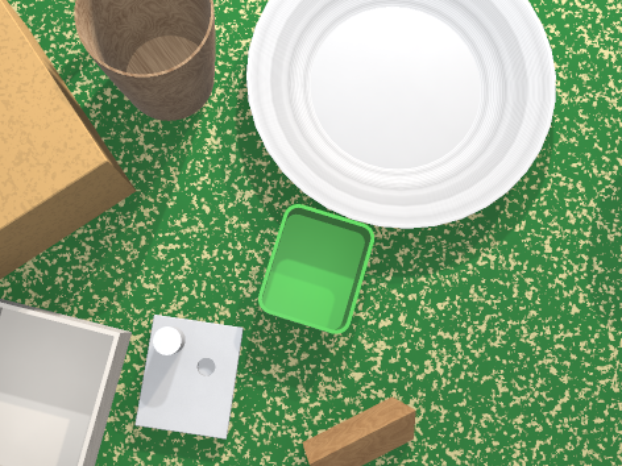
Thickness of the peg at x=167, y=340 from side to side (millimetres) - 19 millimeters
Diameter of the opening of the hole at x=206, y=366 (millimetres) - 13 millimeters
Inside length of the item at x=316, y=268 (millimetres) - 76 millimeters
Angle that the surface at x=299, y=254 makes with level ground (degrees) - 0°
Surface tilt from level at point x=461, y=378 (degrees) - 0°
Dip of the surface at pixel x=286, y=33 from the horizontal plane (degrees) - 27°
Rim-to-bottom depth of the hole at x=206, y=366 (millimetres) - 5 millimeters
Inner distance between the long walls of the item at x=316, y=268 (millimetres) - 62 millimeters
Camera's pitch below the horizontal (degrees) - 80°
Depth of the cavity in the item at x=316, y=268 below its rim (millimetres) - 26 millimeters
